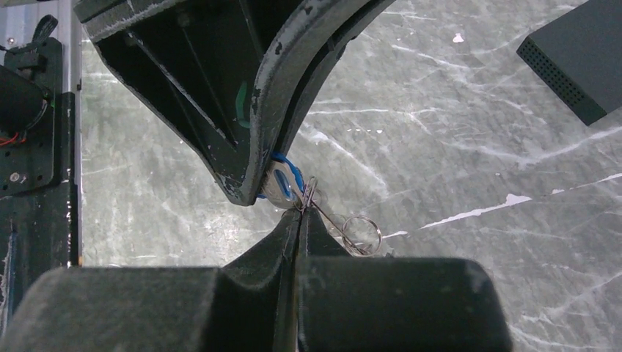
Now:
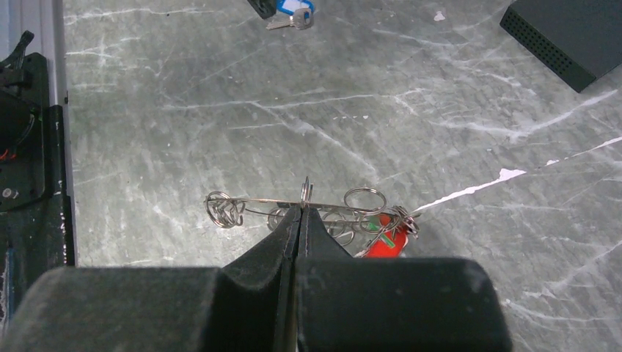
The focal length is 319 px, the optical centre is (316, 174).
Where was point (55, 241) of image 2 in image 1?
[60, 229]
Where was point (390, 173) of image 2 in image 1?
[400, 189]
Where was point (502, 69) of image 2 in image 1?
[516, 96]
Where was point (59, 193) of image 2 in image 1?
[66, 181]
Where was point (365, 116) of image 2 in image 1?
[379, 131]
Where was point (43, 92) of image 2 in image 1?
[57, 78]
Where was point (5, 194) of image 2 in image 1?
[12, 178]
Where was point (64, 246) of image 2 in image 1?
[69, 235]
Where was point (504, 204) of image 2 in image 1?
[508, 229]
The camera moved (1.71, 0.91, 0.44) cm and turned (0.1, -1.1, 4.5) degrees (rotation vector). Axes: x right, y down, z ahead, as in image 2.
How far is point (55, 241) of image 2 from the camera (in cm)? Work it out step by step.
In image 1: (60, 229)
Lens distortion: small
Without the rotation = (60, 229) rotated by (-0.1, 1.1, -4.5) degrees = (75, 248)
Parallax in x = 75 - 55 = 20 px
Pixels from centre = 75 - 316 = -241 px
Depth = (focal length * move right - pixels from centre * move ahead) / parallax = (319 * 1.71 - (-241) * 0.44) / 20 = (545.49 - (-106.04)) / 20 = 651.53 / 20 = 32.6 cm
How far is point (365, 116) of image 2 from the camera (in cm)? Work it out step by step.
In image 1: (379, 131)
Lens distortion: small
Without the rotation = (379, 131) rotated by (-0.1, 1.1, -4.5) degrees = (382, 126)
Parallax in x = 382 - 365 = 17 px
Pixels from centre = 382 - 316 = 66 px
Depth = (focal length * move right - pixels from centre * move ahead) / parallax = (319 * 1.71 - 66 * 0.44) / 17 = (545.49 - 29.04) / 17 = 516.45 / 17 = 30.4 cm
